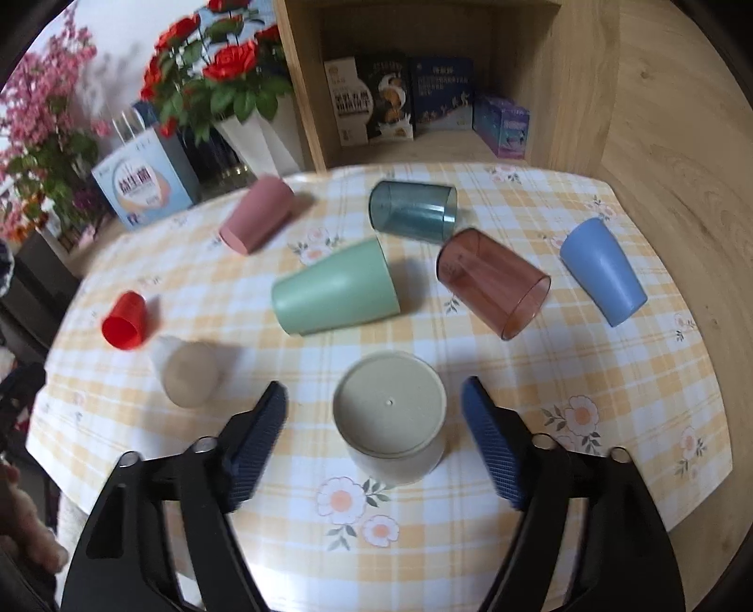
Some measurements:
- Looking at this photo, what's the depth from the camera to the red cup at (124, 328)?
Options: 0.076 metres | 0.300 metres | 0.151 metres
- 0.300 metres
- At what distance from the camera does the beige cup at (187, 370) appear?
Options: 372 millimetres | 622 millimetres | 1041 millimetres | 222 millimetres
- 222 millimetres
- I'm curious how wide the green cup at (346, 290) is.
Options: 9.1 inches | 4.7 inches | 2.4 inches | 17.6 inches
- 2.4 inches
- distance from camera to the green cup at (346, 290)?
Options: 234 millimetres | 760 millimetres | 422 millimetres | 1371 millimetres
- 234 millimetres
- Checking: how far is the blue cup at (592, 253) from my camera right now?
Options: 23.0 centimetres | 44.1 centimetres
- 23.0 centimetres
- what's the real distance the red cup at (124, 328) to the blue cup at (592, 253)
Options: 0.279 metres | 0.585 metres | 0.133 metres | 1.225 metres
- 0.585 metres
